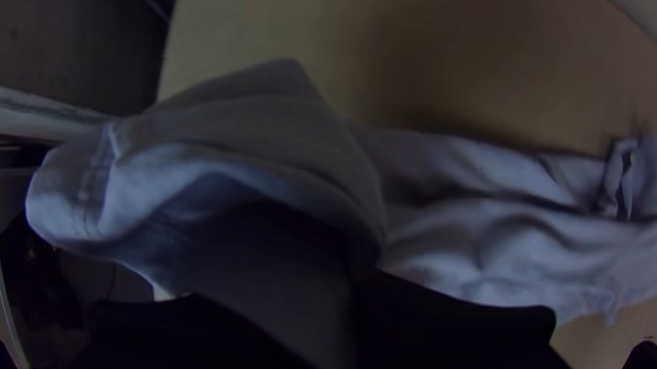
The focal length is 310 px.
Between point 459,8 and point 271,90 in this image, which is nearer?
point 271,90

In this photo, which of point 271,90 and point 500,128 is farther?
point 500,128

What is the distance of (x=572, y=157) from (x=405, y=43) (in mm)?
172

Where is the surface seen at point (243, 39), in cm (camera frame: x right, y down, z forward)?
(-6.2, -10.6, 19.9)

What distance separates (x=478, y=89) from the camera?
0.677ft

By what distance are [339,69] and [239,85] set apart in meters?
0.121

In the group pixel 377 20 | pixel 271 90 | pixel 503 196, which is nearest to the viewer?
pixel 271 90

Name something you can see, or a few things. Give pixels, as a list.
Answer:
- t-shirt (244, 150)

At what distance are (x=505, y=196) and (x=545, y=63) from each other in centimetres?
14.7

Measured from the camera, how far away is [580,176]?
0.616 feet

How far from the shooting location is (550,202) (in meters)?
0.182

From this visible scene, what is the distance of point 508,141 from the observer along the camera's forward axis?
20.8 centimetres

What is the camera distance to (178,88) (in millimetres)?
197

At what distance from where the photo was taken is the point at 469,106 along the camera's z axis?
0.677 feet

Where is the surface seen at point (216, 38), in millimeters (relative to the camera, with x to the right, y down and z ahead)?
(-83, -110, 197)

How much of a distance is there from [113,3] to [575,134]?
0.593 m

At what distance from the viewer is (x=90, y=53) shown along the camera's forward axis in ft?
0.973

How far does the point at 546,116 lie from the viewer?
0.689 feet
